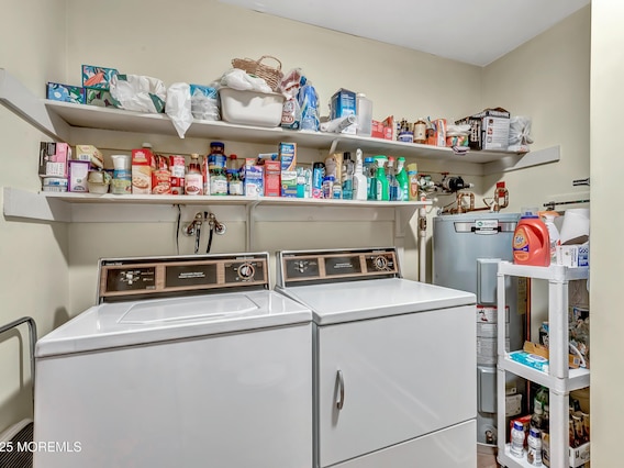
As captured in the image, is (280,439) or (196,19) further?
(196,19)

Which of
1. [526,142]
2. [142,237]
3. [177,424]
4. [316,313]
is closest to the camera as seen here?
[177,424]

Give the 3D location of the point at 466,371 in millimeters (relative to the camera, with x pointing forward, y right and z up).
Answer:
(1456, 707, -630)

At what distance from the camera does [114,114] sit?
1.44 metres

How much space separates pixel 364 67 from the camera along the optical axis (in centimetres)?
216

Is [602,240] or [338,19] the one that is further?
[338,19]

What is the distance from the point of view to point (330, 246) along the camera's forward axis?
2075mm

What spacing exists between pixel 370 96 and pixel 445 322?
5.03 ft

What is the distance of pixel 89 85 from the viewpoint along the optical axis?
1.41 m

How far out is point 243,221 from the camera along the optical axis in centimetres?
188

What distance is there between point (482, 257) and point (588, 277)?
520 millimetres

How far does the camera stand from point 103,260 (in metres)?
1.46

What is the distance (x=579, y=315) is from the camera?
5.44ft

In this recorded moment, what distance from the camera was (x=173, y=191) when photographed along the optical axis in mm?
1532

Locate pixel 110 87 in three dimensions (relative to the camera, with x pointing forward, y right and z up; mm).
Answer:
(1396, -840, 613)

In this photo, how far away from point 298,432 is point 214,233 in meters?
1.08

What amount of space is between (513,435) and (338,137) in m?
1.83

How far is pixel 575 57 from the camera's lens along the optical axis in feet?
6.12

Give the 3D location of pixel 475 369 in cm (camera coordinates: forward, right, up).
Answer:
(146, 75, -62)

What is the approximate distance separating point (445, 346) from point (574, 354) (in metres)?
0.69

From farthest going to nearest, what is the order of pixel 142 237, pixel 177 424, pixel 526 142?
pixel 526 142 > pixel 142 237 > pixel 177 424

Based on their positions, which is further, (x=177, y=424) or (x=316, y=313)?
(x=316, y=313)

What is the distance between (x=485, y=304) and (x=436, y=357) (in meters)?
0.70
